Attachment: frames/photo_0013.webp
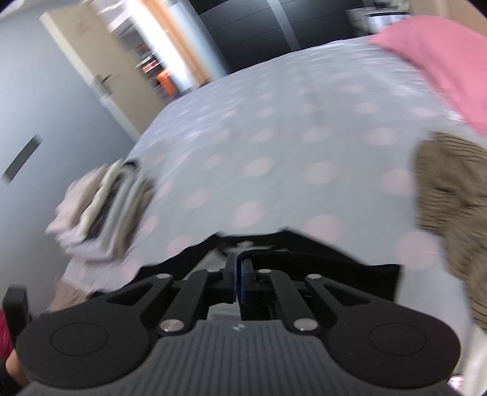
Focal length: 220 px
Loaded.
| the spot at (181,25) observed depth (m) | 1.7 |
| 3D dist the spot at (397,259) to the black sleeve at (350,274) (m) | 0.1 |
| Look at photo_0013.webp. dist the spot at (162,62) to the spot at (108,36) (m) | 1.4 |
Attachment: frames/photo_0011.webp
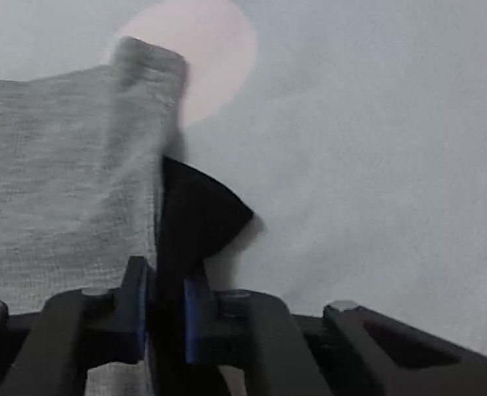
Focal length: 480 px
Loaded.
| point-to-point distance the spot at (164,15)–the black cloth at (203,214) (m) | 0.1 |
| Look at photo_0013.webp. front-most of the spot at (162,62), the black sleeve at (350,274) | black sleeve at (350,274) |
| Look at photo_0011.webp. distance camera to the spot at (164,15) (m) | 0.2 |
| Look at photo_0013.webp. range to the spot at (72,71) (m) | 1.4 |
